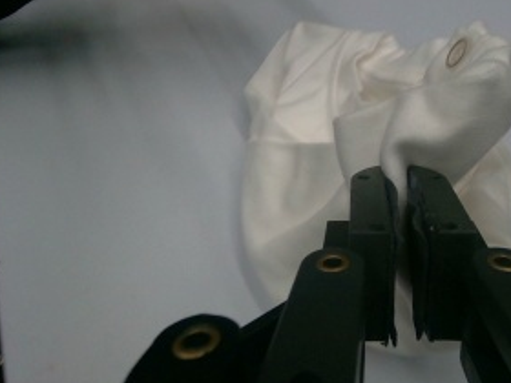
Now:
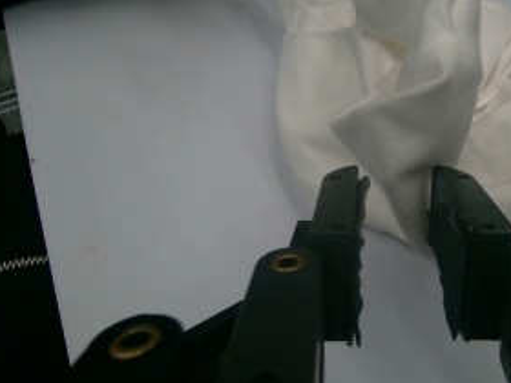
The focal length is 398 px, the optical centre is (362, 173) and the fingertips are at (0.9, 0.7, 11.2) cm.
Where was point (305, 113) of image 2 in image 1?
[269, 226]
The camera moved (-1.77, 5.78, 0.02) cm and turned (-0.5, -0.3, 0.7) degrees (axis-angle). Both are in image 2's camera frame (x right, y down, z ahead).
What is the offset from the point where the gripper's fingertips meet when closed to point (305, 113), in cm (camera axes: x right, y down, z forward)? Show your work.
Same point in image 1: (269, 226)
Lens distortion: small
With the camera's turn undone = (269, 226) rotated by (0.5, 0.3, -0.7) degrees = (272, 224)
Parallax in y = 224 - 113 = 111 px
Pixels from centre = 224 - 173 = 51 px
Depth = (focal length * move down - pixels from centre * move ahead) / parallax = (398 * 5.78 - 51 * 0.02) / 111 = (2300.44 - 1.02) / 111 = 2299.42 / 111 = 20.7 cm
Right of the camera = (x - centre x) * depth / focal length = (305 - 362) * 20.7 / 398 = -3.0 cm
Down from the camera = (y - centre y) * depth / focal length = (113 - 173) * 20.7 / 398 = -3.1 cm
Offset = (right, down, depth) - fingertips = (-3.0, -3.1, 20.7) - (0.9, 0.7, 11.2) = (-3.9, -3.8, 9.5) cm
Between the fingers? no
